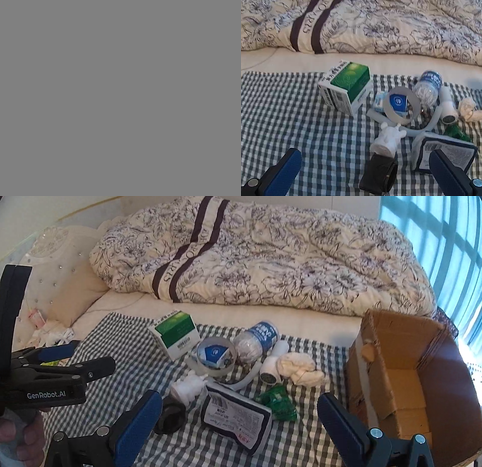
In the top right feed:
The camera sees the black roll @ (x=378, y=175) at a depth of 225 mm.
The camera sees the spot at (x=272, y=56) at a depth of 502 mm.
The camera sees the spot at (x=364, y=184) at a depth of 224 mm.
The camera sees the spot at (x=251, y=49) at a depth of 527 mm.
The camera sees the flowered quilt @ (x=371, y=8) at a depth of 579 mm.
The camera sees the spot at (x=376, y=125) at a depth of 324 mm.
